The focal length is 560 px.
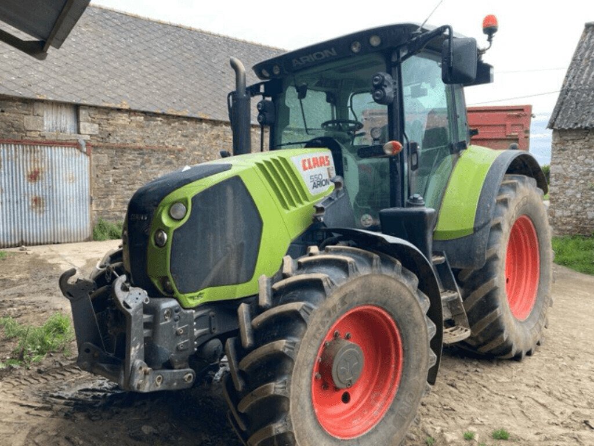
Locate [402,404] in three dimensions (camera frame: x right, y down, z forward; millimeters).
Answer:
(564, 970, 2994)

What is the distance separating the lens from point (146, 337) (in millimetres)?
2664

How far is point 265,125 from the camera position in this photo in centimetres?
423

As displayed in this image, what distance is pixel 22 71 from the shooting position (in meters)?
12.3

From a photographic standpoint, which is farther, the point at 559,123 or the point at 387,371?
the point at 559,123

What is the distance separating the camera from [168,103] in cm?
1431

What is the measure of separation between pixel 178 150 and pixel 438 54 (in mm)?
11149

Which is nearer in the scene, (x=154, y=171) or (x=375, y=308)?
(x=375, y=308)

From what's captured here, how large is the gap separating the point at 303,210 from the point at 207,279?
29.1 inches

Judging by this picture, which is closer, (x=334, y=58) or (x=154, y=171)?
(x=334, y=58)

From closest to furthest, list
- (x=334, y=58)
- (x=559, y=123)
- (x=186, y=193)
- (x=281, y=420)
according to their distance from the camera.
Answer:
1. (x=281, y=420)
2. (x=186, y=193)
3. (x=334, y=58)
4. (x=559, y=123)

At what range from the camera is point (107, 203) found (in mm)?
13234

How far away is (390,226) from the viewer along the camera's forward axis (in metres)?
3.47

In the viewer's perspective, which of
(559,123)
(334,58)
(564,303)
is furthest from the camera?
(559,123)

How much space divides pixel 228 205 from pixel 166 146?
11.7m

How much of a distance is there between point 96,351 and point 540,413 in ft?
8.79

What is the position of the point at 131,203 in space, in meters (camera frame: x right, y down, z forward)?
(-0.89, -0.10, 3.02)

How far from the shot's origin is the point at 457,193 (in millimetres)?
4043

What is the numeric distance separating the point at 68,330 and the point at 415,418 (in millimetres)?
3331

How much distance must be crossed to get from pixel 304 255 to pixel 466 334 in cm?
139

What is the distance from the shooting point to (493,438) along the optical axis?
10.4 ft

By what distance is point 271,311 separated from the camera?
101 inches

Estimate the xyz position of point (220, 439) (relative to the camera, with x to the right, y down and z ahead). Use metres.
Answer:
(-0.42, 1.20, 3.09)
